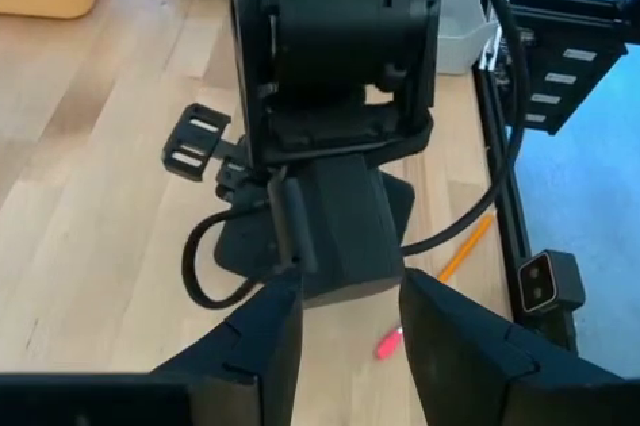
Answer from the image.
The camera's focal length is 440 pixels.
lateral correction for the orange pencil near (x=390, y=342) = right
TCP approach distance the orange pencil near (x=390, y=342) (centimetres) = 20.9
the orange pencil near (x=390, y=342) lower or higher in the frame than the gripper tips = lower
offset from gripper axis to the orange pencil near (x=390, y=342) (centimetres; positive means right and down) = 5.4, 16.4
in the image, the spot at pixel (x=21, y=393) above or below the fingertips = below
